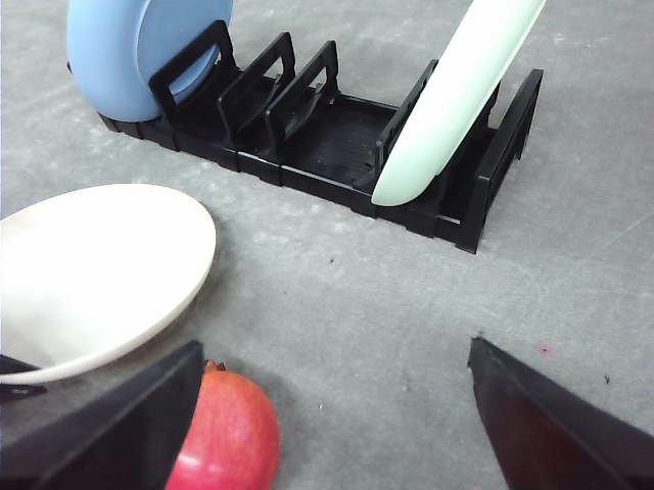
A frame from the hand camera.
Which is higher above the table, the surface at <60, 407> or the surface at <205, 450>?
surface at <205, 450>

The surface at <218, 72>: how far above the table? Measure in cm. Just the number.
2.9

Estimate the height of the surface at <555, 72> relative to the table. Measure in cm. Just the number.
0.0

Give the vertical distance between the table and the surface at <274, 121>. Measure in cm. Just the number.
6.4

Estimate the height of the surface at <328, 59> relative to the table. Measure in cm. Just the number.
5.7

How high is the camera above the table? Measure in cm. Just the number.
29.3

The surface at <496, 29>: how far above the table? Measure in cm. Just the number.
16.8

